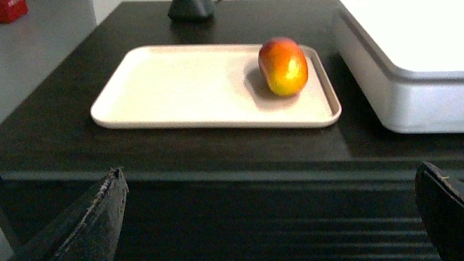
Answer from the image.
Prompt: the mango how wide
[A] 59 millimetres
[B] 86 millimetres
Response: A

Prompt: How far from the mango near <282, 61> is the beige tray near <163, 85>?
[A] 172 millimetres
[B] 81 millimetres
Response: A

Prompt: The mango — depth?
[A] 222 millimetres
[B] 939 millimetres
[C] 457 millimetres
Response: C

